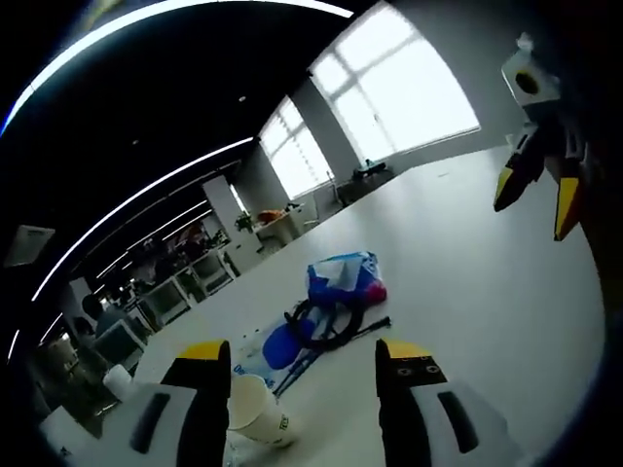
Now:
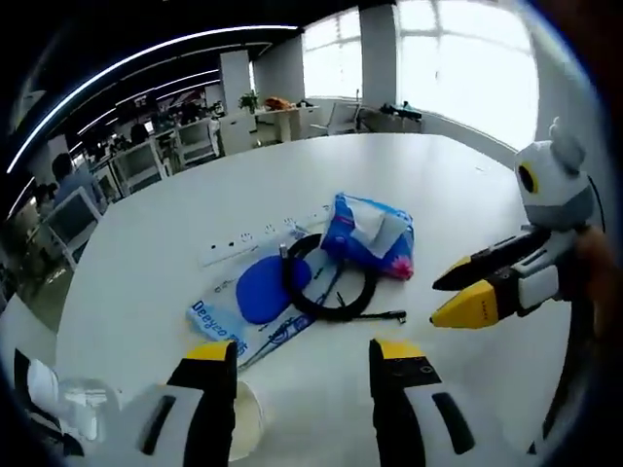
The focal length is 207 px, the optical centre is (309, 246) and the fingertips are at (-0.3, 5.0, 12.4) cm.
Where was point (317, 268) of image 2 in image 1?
[317, 319]
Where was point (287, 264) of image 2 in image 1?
[294, 324]
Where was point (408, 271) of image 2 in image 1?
[382, 290]
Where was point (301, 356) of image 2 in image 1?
[316, 378]
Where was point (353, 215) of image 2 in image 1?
[316, 272]
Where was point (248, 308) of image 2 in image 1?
[273, 359]
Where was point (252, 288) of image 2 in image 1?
[273, 347]
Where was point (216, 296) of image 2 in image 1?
[249, 359]
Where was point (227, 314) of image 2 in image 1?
[259, 368]
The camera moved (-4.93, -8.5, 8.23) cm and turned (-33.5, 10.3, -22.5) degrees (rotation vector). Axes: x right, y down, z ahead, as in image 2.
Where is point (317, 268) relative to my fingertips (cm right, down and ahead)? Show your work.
In image 1: (317, 319)
Lens distortion: too large to triangulate
Estimated depth: about 28.7 cm
Right of the camera = (x - centre x) * depth / focal length = (317 - 309) * 28.7 / 207 = 1.1 cm
Down from the camera = (y - centre y) * depth / focal length = (268 - 246) * 28.7 / 207 = 3.1 cm
Offset = (right, down, depth) - fingertips = (1.1, 3.1, 28.7) - (-0.3, 5.0, 12.4) = (1.4, -1.9, 16.3) cm
Would closing now pinch that exact spot? no
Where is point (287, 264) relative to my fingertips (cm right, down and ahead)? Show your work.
In image 1: (294, 324)
Lens distortion: too large to triangulate
Estimated depth: about 27.6 cm
Right of the camera = (x - centre x) * depth / focal length = (287 - 309) * 27.6 / 207 = -2.9 cm
Down from the camera = (y - centre y) * depth / focal length = (264 - 246) * 27.6 / 207 = 2.4 cm
Offset = (right, down, depth) - fingertips = (-2.9, 2.4, 27.6) - (-0.3, 5.0, 12.4) = (-2.6, -2.6, 15.2) cm
Would closing now pinch that exact spot? no
